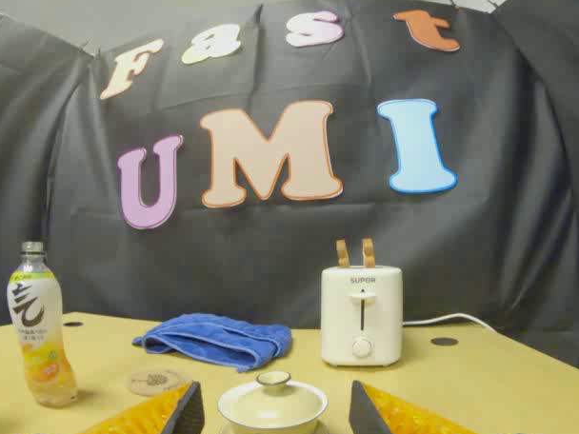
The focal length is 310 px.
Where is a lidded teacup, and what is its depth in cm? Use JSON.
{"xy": [272, 416], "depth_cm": 20.8}
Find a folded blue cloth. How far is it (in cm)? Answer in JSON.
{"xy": [217, 340], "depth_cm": 50.5}
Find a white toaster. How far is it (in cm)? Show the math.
Position in the image: (361, 314)
Edges: (321, 315), (402, 315)
Size in pixels = 402 − 321 = 81 px
Actual size ≈ 12.9 cm
Distance from the camera = focal length × actual size / size in pixels = 310 × 12.9 / 81 = 49.4 cm
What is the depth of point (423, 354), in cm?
50.2
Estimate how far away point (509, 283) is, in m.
0.620
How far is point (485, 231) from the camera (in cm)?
64.0
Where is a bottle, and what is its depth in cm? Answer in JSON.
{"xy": [40, 325], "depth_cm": 24.9}
